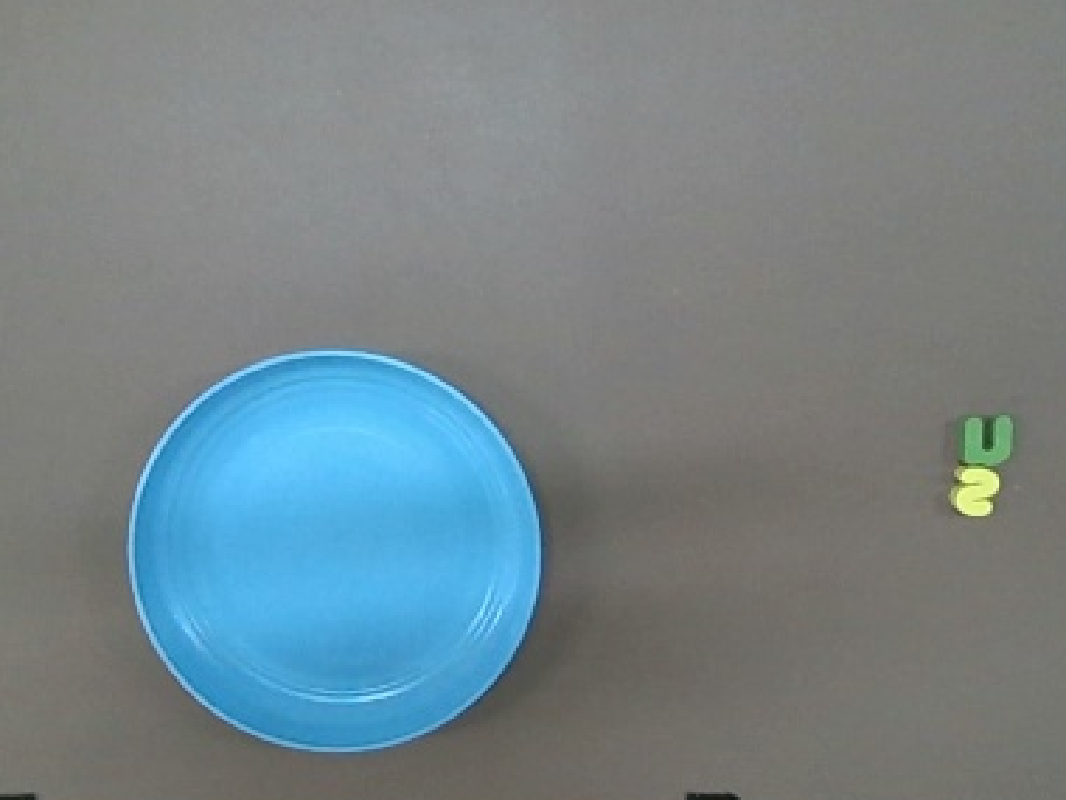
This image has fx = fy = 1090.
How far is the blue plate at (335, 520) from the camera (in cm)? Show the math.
True size ~ 19.9 cm
Edge pixels: (127, 551), (540, 551)
Size in the image = 540 - 127 = 413 px
Depth = focal length * true size / size in the image = 1090 * 19.9 / 413 = 52.5 cm
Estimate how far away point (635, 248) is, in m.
0.526
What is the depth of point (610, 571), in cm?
54.5
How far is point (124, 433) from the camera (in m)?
0.539
